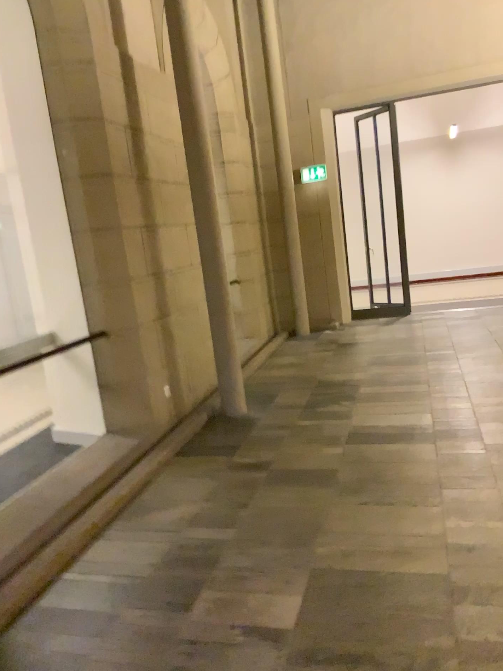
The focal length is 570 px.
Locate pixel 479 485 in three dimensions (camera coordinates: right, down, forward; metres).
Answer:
(1.26, 0.83, 3.16)

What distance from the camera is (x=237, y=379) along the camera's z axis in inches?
196

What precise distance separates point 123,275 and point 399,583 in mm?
2920

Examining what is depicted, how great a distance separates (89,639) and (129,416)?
2313 mm

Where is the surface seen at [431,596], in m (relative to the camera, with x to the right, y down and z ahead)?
(0.73, 1.06, 2.32)

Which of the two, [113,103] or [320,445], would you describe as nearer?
[320,445]

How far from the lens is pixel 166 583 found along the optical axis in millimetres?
2617

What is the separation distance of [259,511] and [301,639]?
1.03 metres

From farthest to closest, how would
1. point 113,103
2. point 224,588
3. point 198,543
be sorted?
point 113,103 → point 198,543 → point 224,588

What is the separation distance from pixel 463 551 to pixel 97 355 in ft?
9.50

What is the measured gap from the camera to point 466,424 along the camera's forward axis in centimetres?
403

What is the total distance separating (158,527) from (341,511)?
1.00 meters

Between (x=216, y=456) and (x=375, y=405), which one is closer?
(x=216, y=456)

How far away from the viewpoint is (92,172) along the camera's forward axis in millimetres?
4156

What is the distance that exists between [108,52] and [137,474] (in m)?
3.14

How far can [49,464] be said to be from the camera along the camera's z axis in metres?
4.15

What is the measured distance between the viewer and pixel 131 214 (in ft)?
14.6

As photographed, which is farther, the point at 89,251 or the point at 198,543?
the point at 89,251

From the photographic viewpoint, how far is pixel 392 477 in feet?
11.1

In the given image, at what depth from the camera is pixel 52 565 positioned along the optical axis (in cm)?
280

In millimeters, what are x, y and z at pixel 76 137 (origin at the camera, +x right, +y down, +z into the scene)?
(-1262, -1423, 4080)

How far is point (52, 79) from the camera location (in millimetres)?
4004

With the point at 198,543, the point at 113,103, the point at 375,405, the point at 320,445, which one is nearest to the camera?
the point at 198,543
